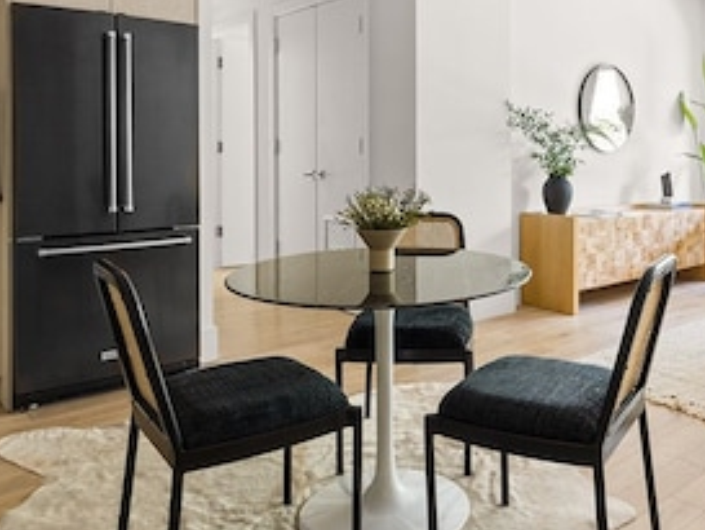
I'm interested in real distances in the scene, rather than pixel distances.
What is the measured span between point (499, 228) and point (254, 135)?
2594 mm

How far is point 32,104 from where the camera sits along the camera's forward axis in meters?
3.37

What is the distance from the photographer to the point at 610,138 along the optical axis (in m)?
5.53

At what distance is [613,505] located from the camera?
2292 millimetres

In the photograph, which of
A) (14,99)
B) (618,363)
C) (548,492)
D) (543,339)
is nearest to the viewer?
(618,363)

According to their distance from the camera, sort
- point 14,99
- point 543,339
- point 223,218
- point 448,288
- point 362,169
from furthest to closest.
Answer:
point 223,218
point 362,169
point 543,339
point 14,99
point 448,288

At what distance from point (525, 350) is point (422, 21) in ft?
6.59

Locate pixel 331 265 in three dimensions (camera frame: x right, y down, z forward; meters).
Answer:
(-0.05, -0.01, 2.40)

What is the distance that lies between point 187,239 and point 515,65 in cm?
260

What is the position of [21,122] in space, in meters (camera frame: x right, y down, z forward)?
(-1.33, -0.61, 3.36)

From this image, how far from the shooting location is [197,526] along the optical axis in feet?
7.86

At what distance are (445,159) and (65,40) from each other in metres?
2.14

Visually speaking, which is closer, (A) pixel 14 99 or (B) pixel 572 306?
(A) pixel 14 99

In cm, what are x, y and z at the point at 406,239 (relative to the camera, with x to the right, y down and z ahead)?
(24, -12, 312)

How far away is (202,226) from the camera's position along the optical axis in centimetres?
393

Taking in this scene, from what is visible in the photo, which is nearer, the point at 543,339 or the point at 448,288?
the point at 448,288

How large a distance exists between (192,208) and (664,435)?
237 cm

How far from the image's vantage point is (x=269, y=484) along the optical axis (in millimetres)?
2633

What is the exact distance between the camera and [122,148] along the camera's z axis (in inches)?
140

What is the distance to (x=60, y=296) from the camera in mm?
3533

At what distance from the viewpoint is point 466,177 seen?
4.63 metres

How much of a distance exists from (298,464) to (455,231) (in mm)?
1035

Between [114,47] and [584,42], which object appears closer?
[114,47]
